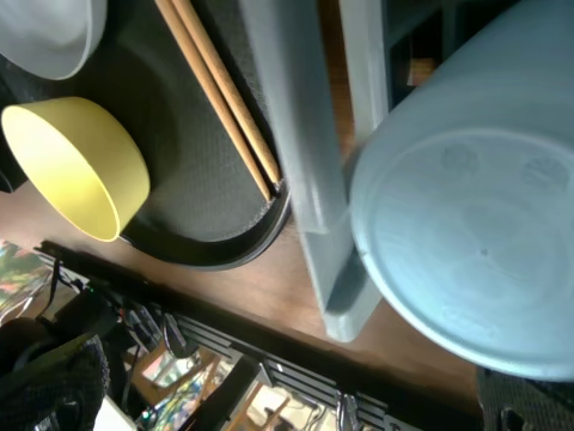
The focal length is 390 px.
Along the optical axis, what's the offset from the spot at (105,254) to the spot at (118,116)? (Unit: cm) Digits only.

-21.7

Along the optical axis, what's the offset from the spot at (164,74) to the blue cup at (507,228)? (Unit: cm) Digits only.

-17.3

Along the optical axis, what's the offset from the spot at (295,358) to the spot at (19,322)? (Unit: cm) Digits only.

8.9

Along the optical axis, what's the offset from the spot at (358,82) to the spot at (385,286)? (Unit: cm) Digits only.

-2.1

